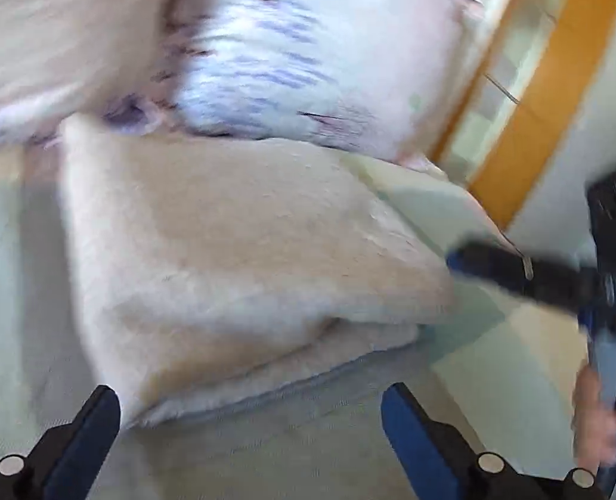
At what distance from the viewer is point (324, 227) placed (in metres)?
0.215

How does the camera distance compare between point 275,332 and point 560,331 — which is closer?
point 275,332

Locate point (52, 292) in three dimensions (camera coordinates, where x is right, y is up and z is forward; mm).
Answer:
(-125, -18, 149)

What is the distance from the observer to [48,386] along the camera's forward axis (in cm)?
11.2

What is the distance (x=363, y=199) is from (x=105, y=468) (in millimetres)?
234

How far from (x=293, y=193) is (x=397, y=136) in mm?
345

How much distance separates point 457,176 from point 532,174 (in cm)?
46.5

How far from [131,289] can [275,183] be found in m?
0.125

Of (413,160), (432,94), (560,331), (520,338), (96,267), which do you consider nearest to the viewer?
(96,267)

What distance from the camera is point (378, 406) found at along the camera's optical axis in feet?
0.626

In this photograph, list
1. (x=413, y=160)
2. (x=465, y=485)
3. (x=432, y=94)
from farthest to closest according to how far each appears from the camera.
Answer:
(x=413, y=160), (x=432, y=94), (x=465, y=485)

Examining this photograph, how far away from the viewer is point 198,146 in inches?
8.71

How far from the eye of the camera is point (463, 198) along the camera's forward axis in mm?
611

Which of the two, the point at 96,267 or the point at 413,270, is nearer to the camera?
the point at 96,267

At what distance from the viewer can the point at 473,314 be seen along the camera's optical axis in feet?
1.060

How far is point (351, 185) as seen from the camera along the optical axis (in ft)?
0.907

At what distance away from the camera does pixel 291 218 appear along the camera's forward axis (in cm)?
20.4

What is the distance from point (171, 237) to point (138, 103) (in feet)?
0.818

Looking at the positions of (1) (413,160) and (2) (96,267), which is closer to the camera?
(2) (96,267)

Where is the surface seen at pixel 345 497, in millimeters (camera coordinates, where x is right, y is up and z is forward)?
(21, -111, 139)

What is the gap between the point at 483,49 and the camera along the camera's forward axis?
0.678 m

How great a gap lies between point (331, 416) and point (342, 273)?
7.3 cm

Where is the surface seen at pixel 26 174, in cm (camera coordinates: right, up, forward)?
(-20.5, 6.5, 21.2)
